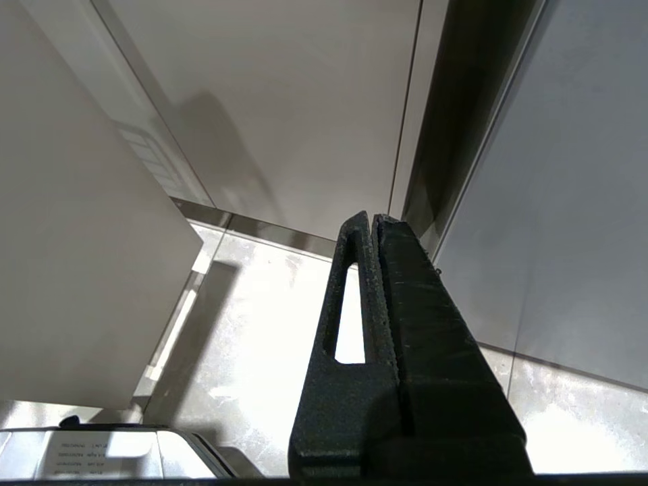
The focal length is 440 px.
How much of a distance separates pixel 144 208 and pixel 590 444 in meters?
0.833

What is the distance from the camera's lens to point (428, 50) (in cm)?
35.6

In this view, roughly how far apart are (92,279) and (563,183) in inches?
19.84

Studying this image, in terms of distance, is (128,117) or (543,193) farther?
(128,117)

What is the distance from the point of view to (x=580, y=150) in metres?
0.290

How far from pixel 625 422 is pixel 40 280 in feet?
3.035

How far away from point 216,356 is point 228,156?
381 mm

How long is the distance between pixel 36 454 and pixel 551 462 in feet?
2.576

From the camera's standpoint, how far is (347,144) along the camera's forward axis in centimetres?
50.4

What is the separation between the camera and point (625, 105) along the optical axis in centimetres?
24.9

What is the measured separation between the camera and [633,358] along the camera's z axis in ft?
2.043

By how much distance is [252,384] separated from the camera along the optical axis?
2.575 ft

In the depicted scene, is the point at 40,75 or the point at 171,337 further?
the point at 171,337

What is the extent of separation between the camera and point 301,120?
492 mm

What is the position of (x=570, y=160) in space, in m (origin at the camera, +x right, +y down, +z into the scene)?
(0.174, -0.058, 0.302)

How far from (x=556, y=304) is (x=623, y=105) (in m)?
0.336

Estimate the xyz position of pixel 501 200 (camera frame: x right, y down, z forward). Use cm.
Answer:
(15.2, -3.6, 36.8)

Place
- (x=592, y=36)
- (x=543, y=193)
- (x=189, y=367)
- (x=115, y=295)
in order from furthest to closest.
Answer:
1. (x=189, y=367)
2. (x=115, y=295)
3. (x=543, y=193)
4. (x=592, y=36)

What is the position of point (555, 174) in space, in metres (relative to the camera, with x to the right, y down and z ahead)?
(0.173, -0.051, 0.320)

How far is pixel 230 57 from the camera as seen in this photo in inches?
17.15

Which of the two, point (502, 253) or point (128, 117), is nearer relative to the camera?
point (502, 253)

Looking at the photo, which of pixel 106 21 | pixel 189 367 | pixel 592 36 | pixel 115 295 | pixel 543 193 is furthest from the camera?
pixel 189 367

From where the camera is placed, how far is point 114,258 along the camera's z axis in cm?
55.7
